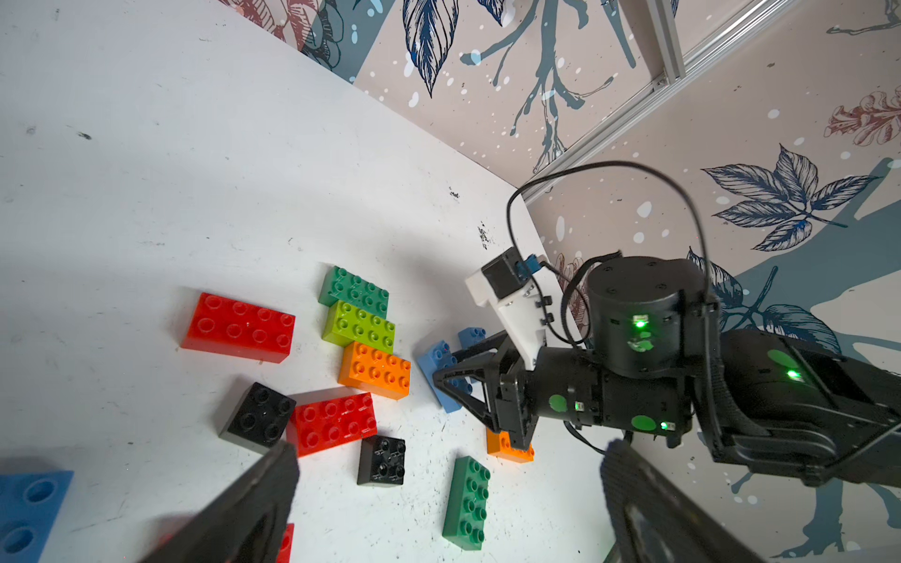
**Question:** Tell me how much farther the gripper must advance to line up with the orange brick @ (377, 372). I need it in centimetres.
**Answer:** About 15.2 cm.

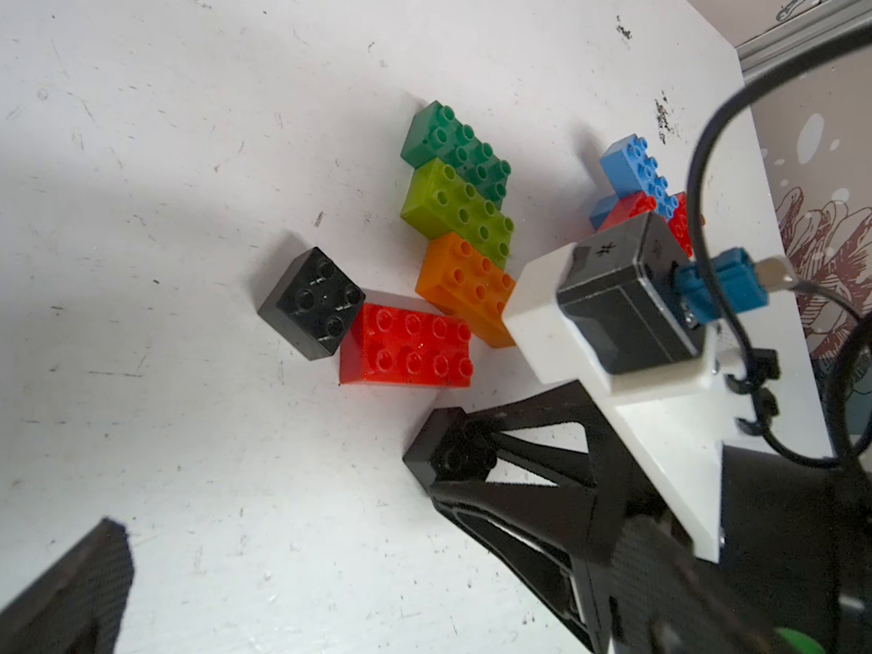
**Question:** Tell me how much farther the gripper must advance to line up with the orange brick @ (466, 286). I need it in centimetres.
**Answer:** About 16.3 cm.

